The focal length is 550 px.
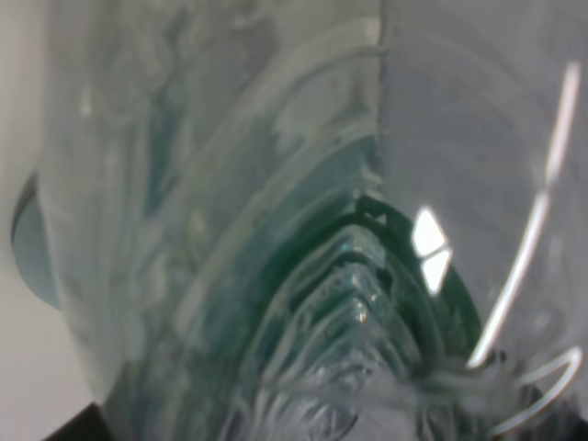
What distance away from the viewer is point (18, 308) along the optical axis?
0.23 metres
